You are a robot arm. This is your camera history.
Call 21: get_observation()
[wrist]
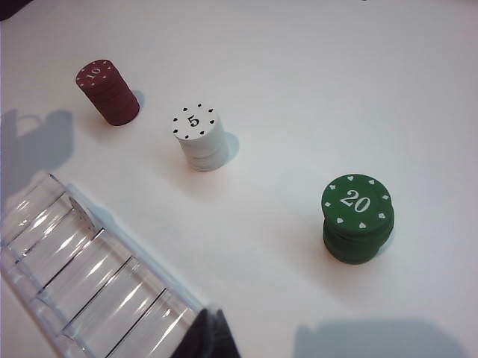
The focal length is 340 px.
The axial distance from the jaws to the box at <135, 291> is 4.3 inches.
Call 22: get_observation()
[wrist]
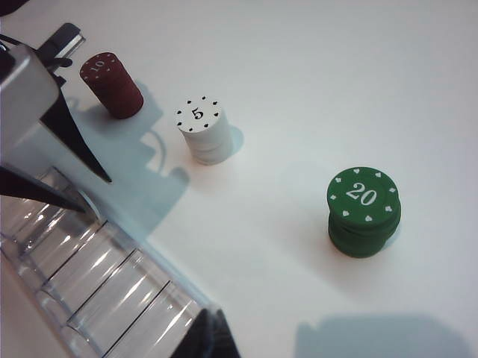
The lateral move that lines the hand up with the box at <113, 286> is 3.6 inches to the left.
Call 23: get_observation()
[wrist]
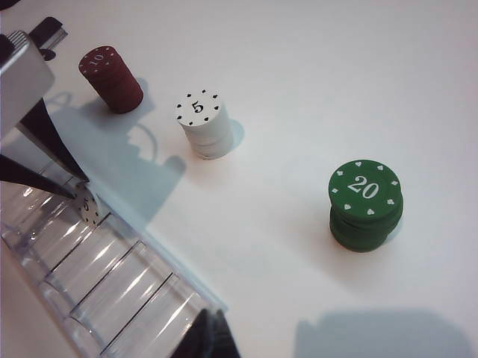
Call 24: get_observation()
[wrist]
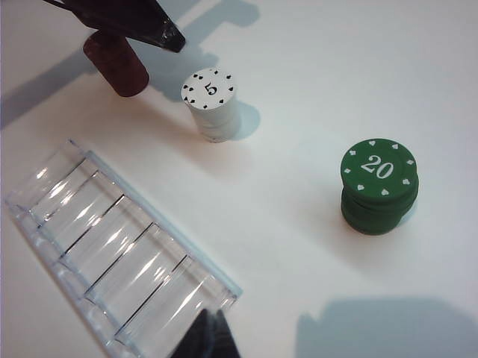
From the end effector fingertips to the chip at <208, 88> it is 7.6 inches.
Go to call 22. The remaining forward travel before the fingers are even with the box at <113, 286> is 4.5 inches.
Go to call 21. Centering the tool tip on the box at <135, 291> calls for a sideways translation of 2.9 inches to the left.
